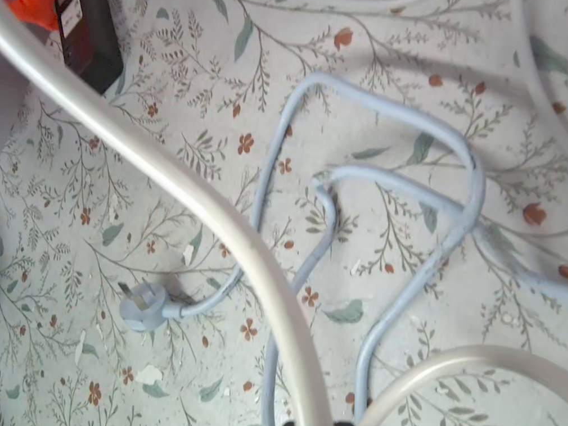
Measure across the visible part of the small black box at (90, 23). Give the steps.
Physical size ≈ 6.2 cm
Endpoints: (57, 31), (112, 18)
Apparent size = √((112 − 57)² + (31 − 18)²) = 57 px
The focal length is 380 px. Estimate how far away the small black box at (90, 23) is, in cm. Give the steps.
Depth = focal length × physical size ÷ apparent size = 380 × 6.2 ÷ 57 = 41.3 cm
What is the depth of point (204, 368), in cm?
28.8
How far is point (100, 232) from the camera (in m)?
0.38
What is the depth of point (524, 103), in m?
0.21
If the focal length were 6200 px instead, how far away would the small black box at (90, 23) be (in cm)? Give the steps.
Depth = focal length × physical size ÷ apparent size = 6200 × 6.2 ÷ 57 = 674.4 cm
